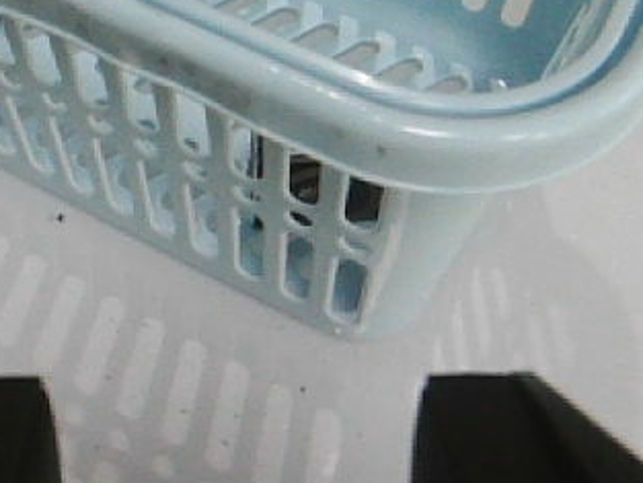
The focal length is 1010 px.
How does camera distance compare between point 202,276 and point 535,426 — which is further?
point 202,276

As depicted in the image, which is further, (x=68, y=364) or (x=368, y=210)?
(x=68, y=364)

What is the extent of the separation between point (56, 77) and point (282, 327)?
13.6 cm

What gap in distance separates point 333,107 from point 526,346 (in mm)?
213

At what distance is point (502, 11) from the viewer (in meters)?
0.459

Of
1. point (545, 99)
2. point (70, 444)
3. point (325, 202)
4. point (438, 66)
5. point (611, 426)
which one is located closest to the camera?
point (545, 99)

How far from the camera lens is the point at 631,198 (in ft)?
1.500

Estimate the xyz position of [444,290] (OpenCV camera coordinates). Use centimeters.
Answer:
(5.0, 2.0, 42.5)

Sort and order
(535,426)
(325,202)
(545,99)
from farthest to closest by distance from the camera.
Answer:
(325,202) > (545,99) > (535,426)

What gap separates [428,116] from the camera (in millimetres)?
230

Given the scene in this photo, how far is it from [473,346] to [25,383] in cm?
32.3

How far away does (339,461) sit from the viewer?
0.384m

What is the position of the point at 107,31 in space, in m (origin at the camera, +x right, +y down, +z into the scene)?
(-0.053, -0.052, 0.245)

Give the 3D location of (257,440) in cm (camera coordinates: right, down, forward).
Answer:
(-2.4, 7.4, 38.4)

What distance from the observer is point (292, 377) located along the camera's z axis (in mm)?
398

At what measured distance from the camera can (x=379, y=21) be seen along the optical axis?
0.484 metres

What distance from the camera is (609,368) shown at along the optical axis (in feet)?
1.358

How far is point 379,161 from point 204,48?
49mm

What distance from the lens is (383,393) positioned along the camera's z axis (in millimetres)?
399

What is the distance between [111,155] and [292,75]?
16.3 centimetres

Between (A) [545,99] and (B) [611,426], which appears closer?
(A) [545,99]

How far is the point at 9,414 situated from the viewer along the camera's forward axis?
10.0 cm
